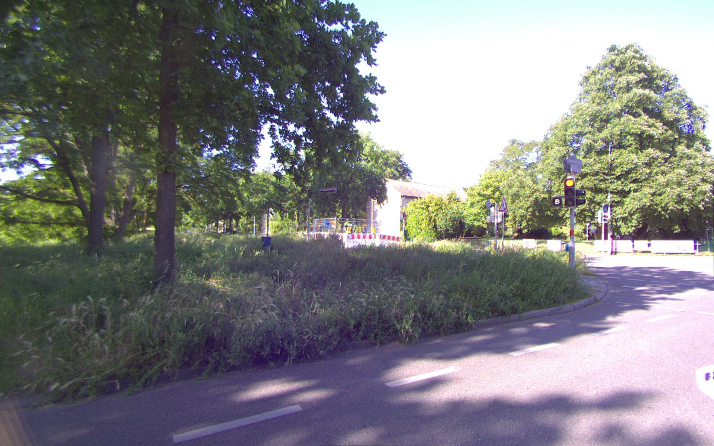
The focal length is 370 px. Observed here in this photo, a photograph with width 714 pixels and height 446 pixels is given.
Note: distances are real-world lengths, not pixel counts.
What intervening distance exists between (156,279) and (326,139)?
3549 mm

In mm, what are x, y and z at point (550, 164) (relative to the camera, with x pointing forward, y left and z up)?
(30408, -15824, 4864)

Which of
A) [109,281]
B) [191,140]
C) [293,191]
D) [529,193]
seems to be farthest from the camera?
[293,191]

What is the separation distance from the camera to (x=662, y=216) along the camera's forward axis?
87.3 ft

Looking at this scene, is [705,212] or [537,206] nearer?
[705,212]

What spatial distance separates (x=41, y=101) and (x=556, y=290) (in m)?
10.4

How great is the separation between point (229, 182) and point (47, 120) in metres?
16.4

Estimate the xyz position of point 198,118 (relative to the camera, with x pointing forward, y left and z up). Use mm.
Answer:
(5340, 2348, 1497)

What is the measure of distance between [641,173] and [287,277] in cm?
3042

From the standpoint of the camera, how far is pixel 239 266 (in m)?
8.27

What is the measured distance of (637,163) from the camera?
2685 centimetres

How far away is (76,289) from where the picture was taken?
4.74m

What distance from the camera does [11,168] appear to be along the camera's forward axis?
1898 cm

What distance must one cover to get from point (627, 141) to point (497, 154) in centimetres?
2714

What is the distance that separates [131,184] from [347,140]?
26.4 meters

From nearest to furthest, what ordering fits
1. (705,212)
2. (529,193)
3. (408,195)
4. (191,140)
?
(191,140) → (705,212) → (529,193) → (408,195)

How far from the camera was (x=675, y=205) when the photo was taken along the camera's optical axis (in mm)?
24976

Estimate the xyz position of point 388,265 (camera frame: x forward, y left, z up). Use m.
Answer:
(8.27, -0.65, -0.88)

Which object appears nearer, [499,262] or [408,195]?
[499,262]

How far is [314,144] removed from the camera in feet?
22.5

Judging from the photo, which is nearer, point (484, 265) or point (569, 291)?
point (484, 265)

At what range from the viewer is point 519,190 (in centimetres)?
3201

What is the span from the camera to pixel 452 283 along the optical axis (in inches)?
259
